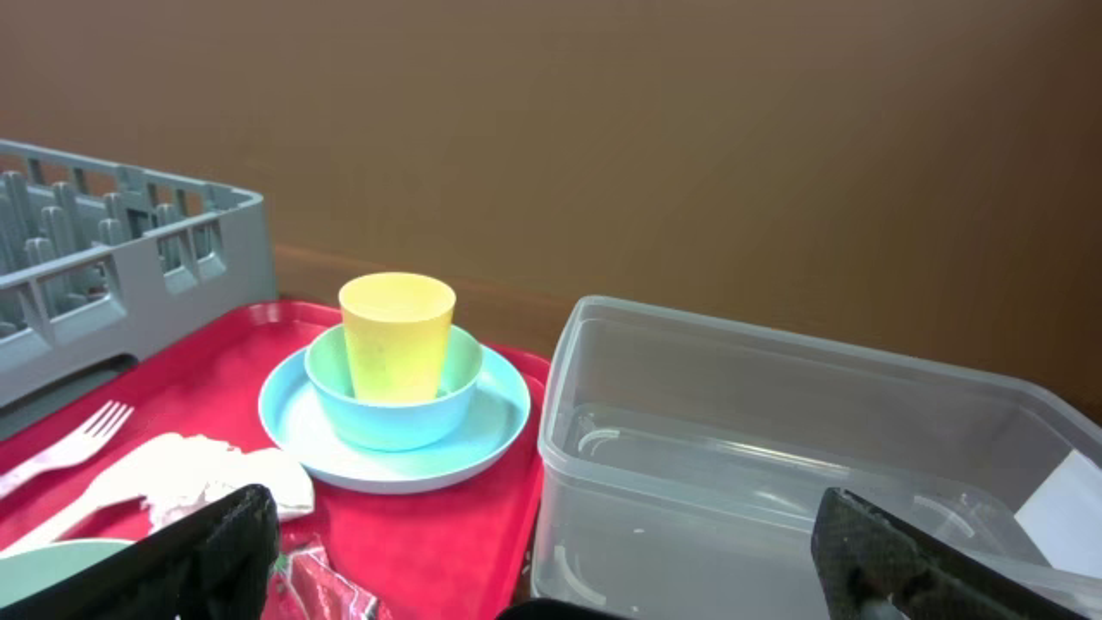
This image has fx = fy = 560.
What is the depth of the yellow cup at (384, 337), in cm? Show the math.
True size ≈ 6.4 cm
Edge pixels: (345, 337), (448, 337)
Apparent size = 448 - 345 = 103 px
Distance = focal length * true size / apparent size = 560 * 6.4 / 103 = 34.8 cm
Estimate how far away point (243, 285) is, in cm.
48.7
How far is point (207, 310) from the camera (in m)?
0.449
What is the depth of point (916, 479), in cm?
40.1
